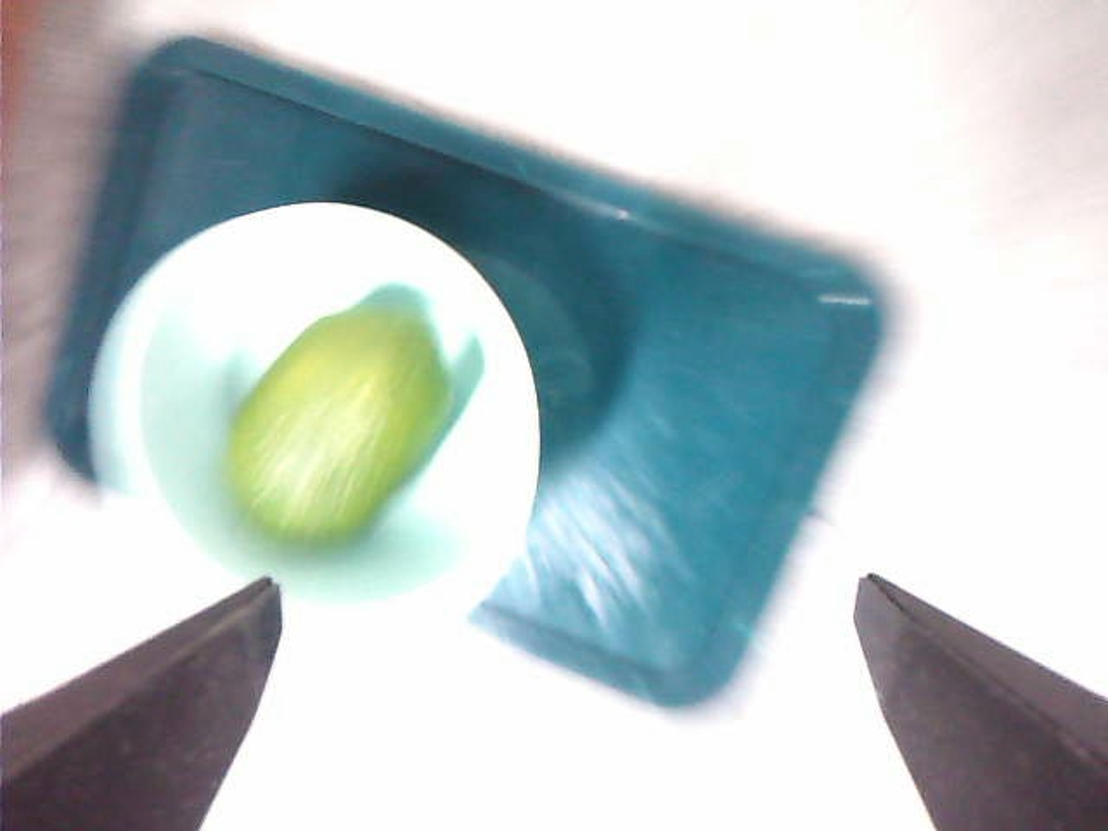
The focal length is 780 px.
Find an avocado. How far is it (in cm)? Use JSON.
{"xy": [340, 421], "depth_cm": 21.2}
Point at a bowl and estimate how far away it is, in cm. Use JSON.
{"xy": [173, 362], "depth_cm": 22.5}
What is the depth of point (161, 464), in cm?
22.7
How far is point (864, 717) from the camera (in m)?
0.267
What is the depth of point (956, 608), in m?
0.257
